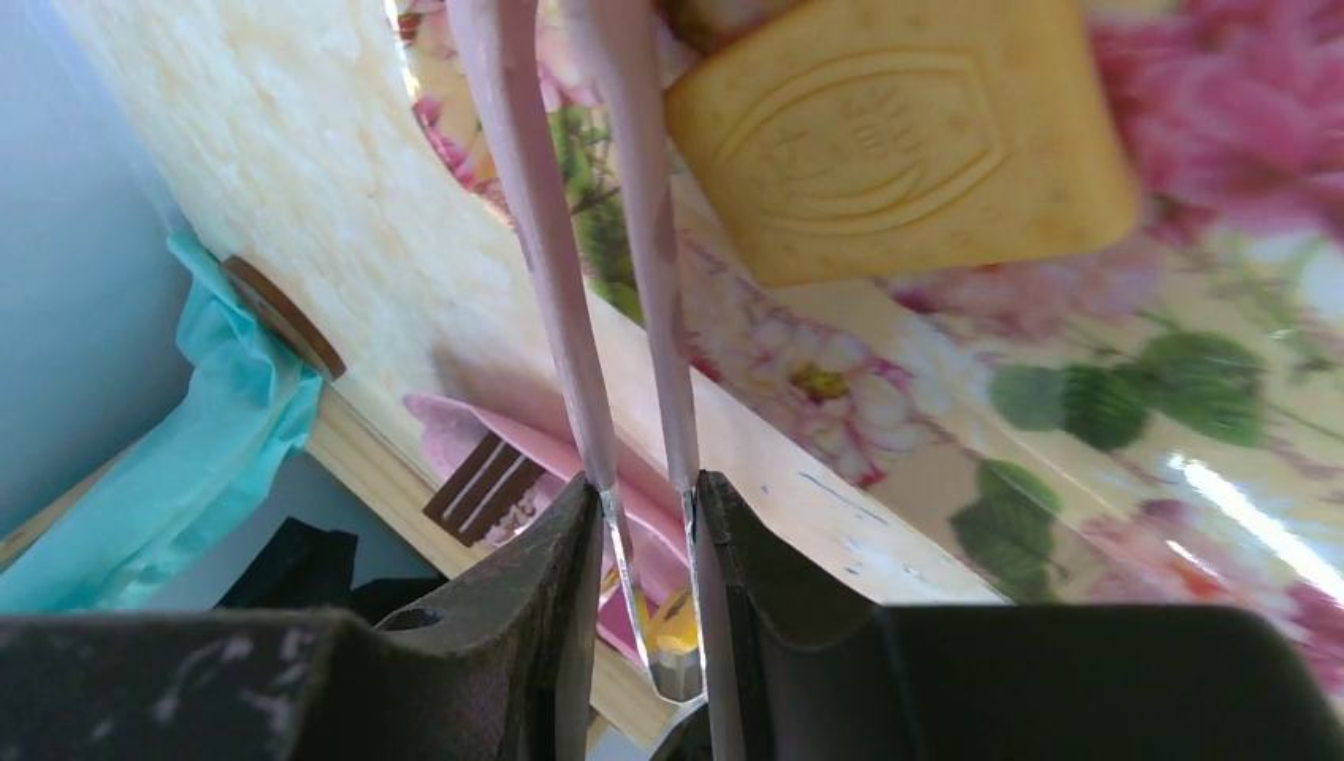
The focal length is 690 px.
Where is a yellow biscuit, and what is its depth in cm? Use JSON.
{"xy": [888, 135], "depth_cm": 8.0}
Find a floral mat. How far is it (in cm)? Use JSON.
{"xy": [1032, 397], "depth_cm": 10.4}
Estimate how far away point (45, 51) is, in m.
0.355
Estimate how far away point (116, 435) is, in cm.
65.3
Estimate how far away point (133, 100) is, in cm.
35.1
